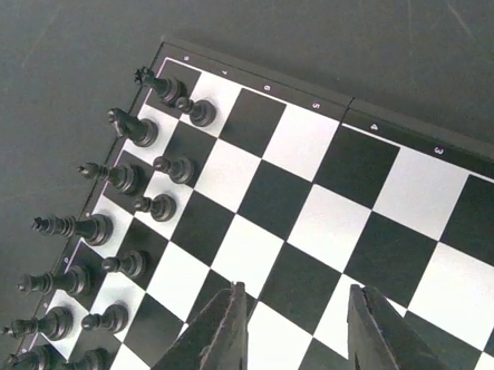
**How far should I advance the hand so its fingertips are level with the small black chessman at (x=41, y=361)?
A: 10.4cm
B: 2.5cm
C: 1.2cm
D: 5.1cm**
A

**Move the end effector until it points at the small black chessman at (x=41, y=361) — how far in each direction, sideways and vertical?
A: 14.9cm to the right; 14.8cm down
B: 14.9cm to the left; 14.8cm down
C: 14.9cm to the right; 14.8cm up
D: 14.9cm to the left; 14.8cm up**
B

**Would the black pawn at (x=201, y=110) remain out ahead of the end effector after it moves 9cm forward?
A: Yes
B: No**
A

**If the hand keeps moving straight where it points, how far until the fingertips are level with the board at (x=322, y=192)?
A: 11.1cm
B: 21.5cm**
A

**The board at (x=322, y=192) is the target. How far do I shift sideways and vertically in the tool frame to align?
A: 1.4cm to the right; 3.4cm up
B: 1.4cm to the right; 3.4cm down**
B

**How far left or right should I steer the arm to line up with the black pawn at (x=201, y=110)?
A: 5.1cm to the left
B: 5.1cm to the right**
A

